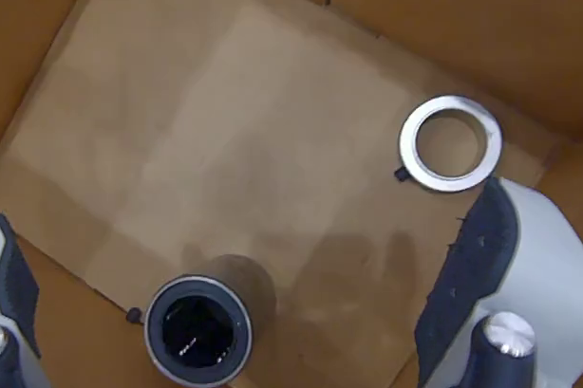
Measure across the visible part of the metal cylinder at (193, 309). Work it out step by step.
True span ≈ 4.5 cm
Endpoints: (159, 290), (252, 342)
Span in pixels = √((252 - 159)² + (342 - 290)²) = 107 px
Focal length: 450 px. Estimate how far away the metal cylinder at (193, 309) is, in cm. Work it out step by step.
Distance from the camera = focal length · true span / span in pixels = 450 · 4.5 / 107 = 18.9 cm
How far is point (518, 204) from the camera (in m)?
0.09
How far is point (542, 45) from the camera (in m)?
0.16
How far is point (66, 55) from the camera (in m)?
0.28
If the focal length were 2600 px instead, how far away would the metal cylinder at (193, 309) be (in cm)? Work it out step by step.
Distance from the camera = focal length · true span / span in pixels = 2600 · 4.5 / 107 = 109.3 cm
